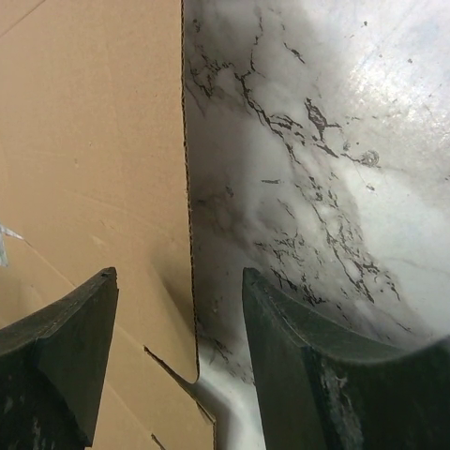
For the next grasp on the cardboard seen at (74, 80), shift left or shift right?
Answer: Left
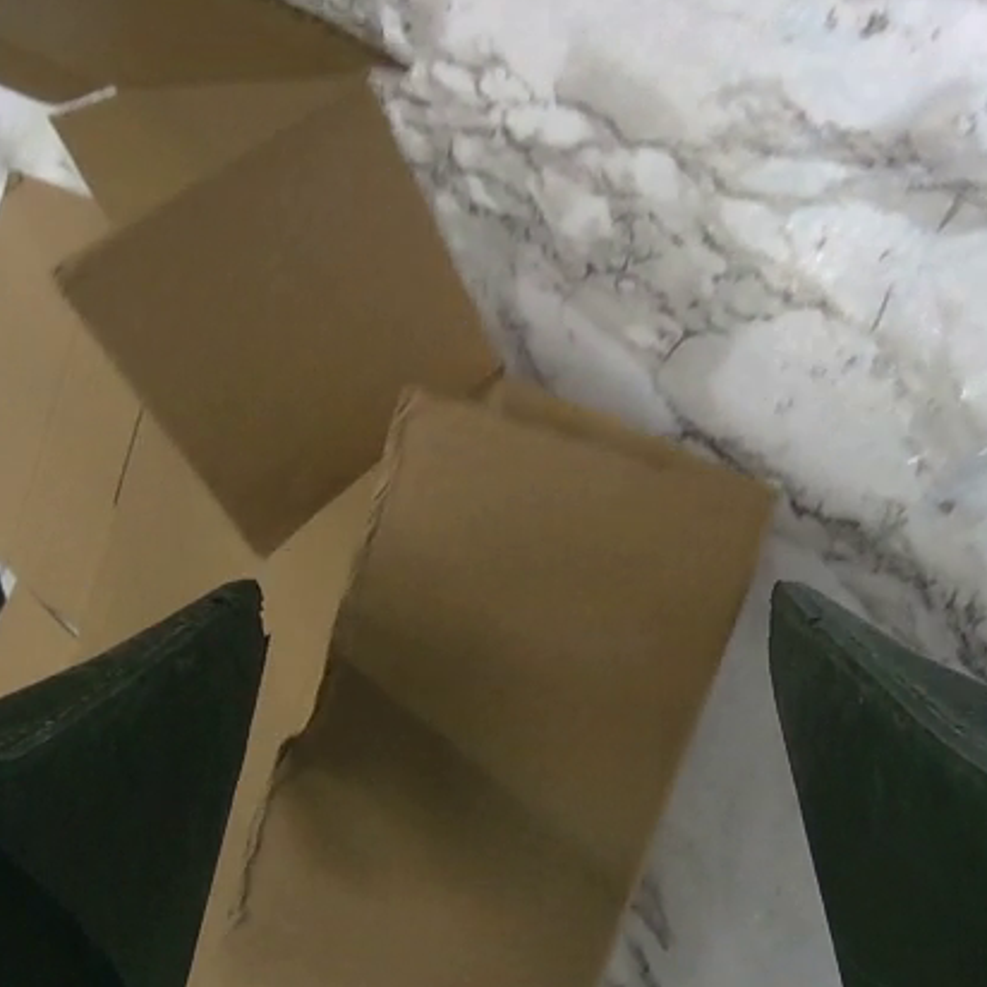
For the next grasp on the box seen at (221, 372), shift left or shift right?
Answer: Left
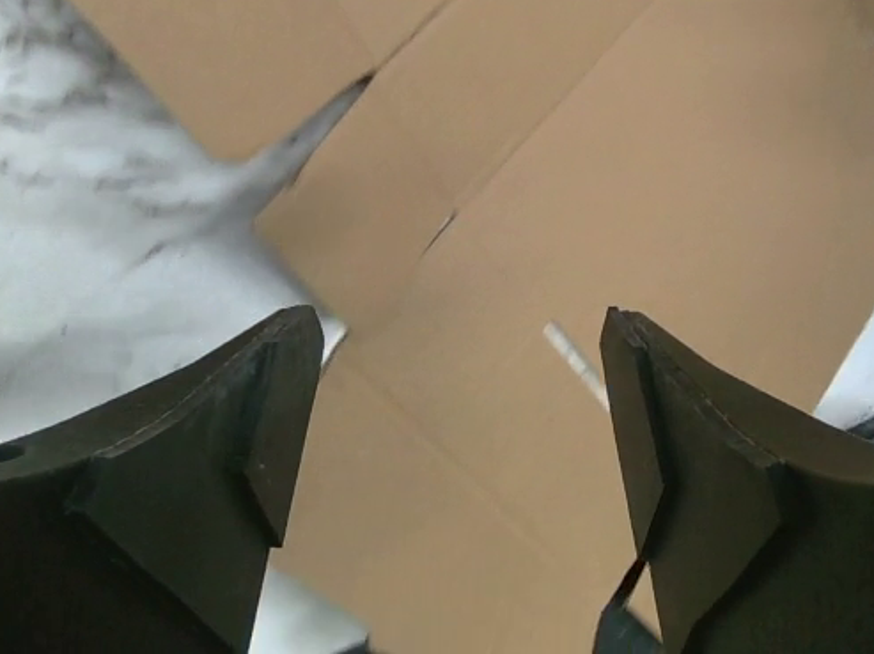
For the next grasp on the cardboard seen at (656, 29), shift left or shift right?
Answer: Right
